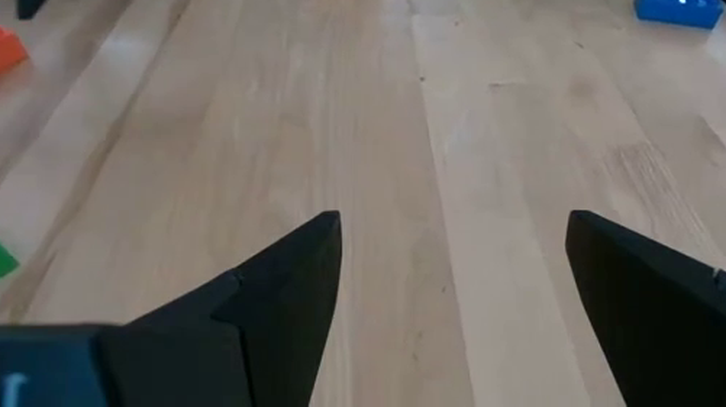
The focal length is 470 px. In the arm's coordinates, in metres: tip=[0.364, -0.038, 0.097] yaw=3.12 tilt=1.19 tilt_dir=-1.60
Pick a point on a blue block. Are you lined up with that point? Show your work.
Blue block: pixel (678, 2)
Going straight down, the gripper lands at: (430, 395)
Gap right in the picture ≈ 0.214 m
Gap up in the picture ≈ 0.301 m
Picture right, in the arm's axes = (cos(yaw), sin(yaw)) = (cos(3.12), sin(3.12)) = (-1.000, 0.022)
Picture up, in the arm's axes = (-sin(yaw), cos(yaw)) = (-0.022, -1.000)
Move = gap right * picture right + gap up * picture up = 0.214 * (-1.000, 0.022) + 0.301 * (-0.022, -1.000) = (-0.221, -0.296) m
New position = tip + move = (0.364, -0.038) + (-0.221, -0.296) = (0.143, -0.334) m
Length of the move = sqrt((-0.221)^2 + (-0.296)^2) = 0.369 m
Lined up (within 0.02 m)? 0.369 >= 0.02, so no
